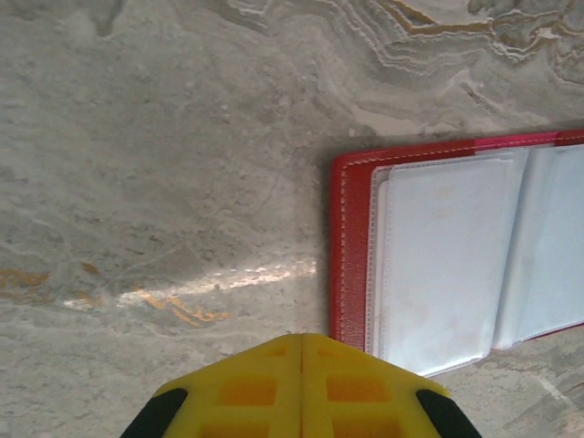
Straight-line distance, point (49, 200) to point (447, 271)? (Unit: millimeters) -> About 134 millimeters.
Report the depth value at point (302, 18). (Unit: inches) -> About 3.9 inches.
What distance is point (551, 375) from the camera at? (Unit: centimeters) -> About 20.7 centimeters.
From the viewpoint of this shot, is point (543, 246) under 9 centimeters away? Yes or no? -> No.
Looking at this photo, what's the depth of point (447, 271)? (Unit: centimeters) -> About 13.9 centimeters.
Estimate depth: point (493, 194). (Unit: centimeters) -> About 13.6 centimeters.
